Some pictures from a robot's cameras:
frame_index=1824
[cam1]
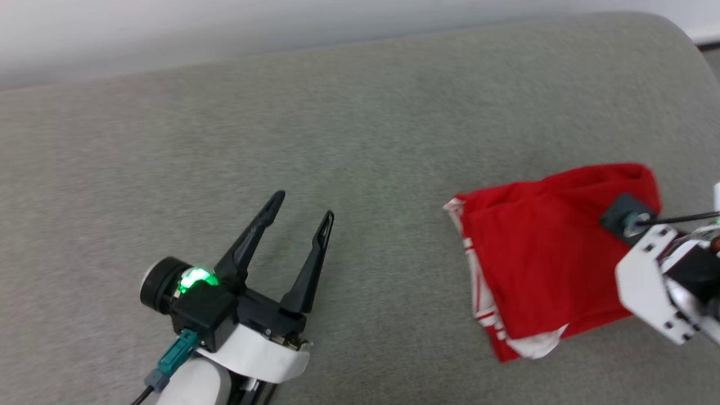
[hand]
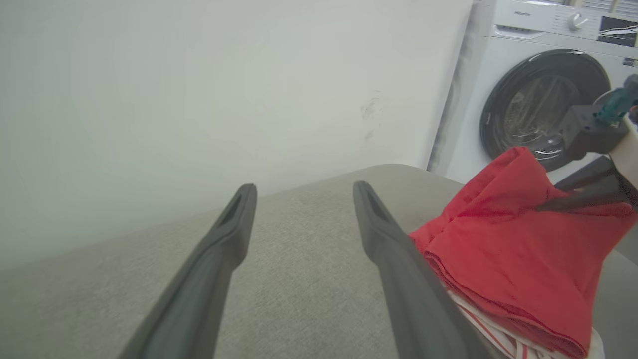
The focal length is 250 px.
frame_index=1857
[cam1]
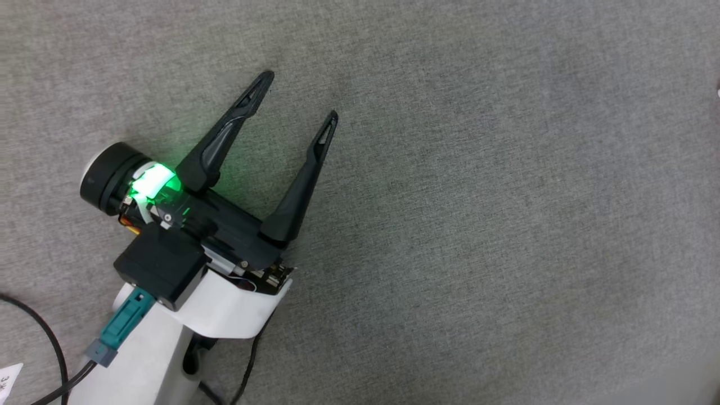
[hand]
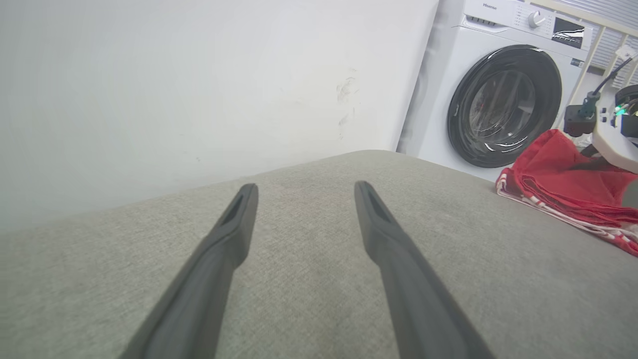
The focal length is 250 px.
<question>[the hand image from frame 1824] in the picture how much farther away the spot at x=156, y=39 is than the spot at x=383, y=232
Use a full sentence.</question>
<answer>Measured from the camera, the spot at x=156, y=39 sits behind the spot at x=383, y=232 by 0.315 metres.</answer>
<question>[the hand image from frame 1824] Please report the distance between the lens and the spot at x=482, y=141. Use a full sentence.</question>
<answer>From where the picture was taken, the spot at x=482, y=141 is about 1.019 metres away.</answer>
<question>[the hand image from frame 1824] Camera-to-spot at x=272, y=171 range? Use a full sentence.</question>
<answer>The photo places the spot at x=272, y=171 at a depth of 0.629 metres.</answer>
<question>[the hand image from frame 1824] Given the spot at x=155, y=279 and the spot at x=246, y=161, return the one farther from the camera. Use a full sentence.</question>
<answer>Of the two, the spot at x=155, y=279 and the spot at x=246, y=161, the farther is the spot at x=246, y=161.</answer>
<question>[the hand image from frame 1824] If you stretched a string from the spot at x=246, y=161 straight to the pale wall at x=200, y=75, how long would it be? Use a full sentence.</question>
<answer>In the real scene, the spot at x=246, y=161 and the pale wall at x=200, y=75 are separated by 0.204 metres, point to point.</answer>
